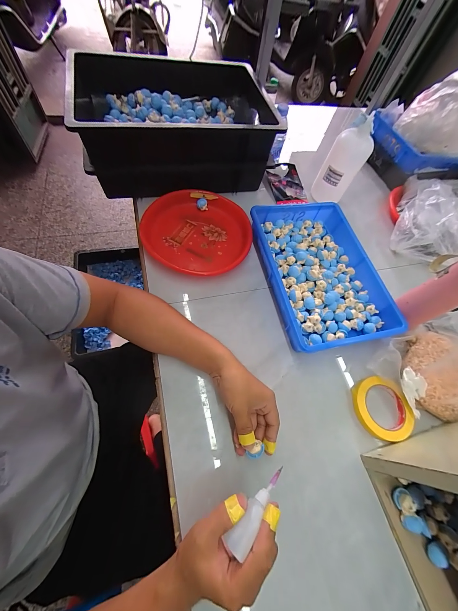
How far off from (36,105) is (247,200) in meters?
1.66

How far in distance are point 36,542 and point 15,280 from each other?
363 mm

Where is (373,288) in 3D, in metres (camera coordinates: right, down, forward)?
(0.330, -0.040, 0.530)

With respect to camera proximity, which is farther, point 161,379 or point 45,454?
point 161,379

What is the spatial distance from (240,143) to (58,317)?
49.6cm

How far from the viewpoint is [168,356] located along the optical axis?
0.42 m

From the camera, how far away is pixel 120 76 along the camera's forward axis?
1.984ft

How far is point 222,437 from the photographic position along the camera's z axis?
1.309ft

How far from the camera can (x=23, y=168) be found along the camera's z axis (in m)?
1.39

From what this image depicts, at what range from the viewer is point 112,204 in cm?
147.3

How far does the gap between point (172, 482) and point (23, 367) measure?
27.1 cm

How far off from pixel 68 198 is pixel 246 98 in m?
1.33

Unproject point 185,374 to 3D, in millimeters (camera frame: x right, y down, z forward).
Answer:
(-78, 126, 423)

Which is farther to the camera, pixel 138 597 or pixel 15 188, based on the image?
pixel 15 188

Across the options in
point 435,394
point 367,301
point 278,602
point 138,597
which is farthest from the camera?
point 367,301

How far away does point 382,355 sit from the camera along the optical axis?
0.45 metres

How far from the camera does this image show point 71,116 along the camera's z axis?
0.42 meters

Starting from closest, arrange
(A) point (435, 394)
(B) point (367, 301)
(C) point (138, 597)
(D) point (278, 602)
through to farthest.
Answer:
(C) point (138, 597), (D) point (278, 602), (A) point (435, 394), (B) point (367, 301)

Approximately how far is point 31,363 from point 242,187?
589mm

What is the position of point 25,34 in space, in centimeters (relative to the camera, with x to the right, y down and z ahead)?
(-133.2, -177.5, 152.0)

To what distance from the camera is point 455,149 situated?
0.77 m

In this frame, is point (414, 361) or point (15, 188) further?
point (15, 188)

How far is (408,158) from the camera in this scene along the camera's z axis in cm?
69.2
